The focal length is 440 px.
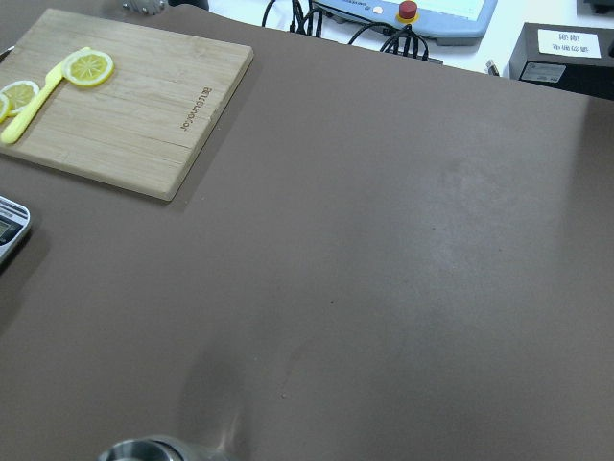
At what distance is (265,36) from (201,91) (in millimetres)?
135

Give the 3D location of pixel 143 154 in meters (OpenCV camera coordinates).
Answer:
(-0.187, -0.085, 0.504)

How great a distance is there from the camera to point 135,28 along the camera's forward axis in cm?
61.1

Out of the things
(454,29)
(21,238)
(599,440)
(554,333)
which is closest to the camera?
(599,440)

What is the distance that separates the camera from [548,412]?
1.197ft

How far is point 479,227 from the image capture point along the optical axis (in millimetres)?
450

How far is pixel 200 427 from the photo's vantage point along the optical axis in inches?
14.85

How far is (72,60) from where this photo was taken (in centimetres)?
57.2

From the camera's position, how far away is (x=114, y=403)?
1.284ft

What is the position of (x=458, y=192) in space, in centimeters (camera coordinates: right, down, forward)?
(15.9, -3.9, 47.1)

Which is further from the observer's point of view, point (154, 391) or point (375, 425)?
point (154, 391)

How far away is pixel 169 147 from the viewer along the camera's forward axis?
506mm

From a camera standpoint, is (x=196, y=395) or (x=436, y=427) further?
(x=196, y=395)

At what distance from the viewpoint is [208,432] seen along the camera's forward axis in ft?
1.23

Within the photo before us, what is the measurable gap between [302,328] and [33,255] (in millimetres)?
298

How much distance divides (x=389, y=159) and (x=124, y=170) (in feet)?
0.97

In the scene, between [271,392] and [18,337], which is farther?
[18,337]

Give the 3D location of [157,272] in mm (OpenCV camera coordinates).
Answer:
(-152, 44, 450)

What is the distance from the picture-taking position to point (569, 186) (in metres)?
0.47

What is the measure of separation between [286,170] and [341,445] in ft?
0.93

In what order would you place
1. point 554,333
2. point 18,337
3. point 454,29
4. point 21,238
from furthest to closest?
point 454,29 > point 21,238 > point 18,337 > point 554,333

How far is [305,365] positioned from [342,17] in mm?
588

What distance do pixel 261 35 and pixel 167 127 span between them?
19.9 cm
